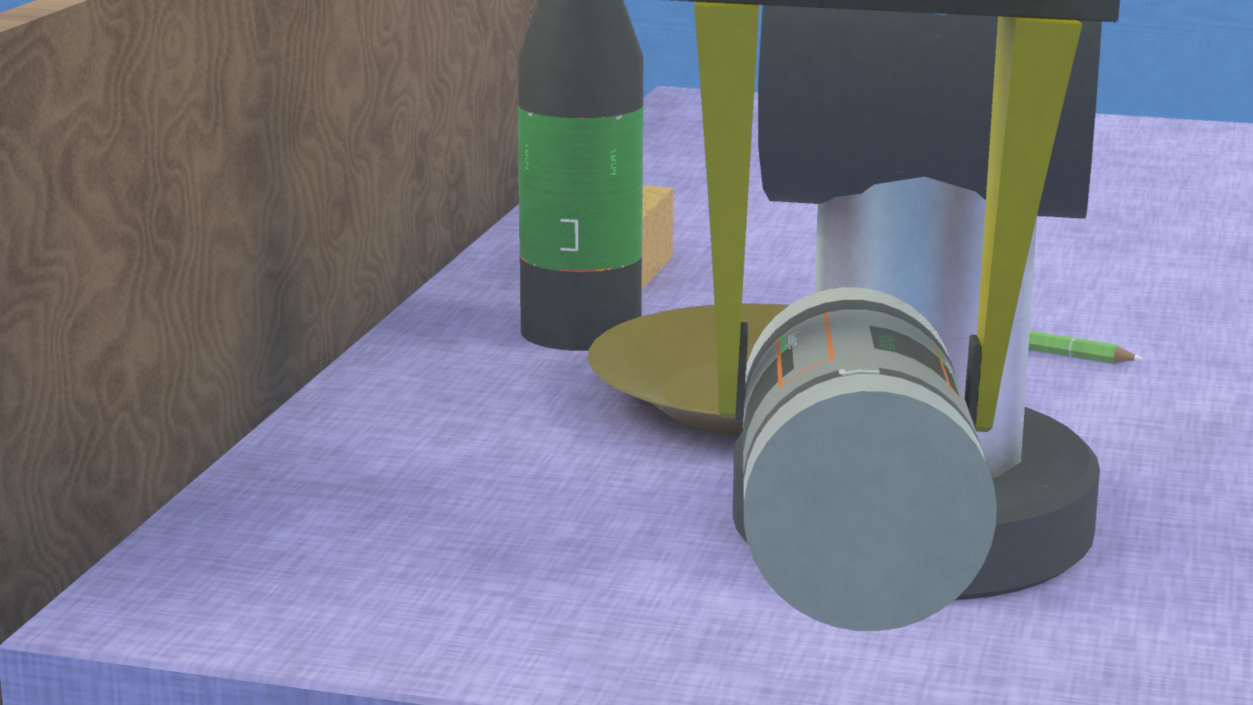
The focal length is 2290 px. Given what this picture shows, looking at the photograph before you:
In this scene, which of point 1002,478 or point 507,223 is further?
point 507,223

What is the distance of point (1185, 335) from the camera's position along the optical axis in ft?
3.72

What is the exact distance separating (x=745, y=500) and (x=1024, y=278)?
0.37 m

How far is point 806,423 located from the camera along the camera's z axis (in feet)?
1.65

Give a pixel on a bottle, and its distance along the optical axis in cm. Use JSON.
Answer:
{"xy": [862, 463], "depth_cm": 50.5}

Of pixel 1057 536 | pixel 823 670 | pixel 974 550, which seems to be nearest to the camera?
pixel 974 550

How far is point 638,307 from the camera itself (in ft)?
3.68

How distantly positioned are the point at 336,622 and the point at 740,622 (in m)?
0.15

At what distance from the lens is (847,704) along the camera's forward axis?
76.6 cm

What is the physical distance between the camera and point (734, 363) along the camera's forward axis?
57.2 cm

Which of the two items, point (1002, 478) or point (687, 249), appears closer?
point (1002, 478)

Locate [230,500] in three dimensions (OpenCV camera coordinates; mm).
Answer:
(-161, 60, 929)

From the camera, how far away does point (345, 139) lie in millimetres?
1232

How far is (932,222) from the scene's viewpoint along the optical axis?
2.700 ft

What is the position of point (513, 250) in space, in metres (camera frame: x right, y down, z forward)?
(-0.063, -0.056, 1.267)

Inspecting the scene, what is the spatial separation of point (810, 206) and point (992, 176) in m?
0.79

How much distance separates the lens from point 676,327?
109.1cm

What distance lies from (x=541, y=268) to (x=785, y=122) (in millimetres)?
308
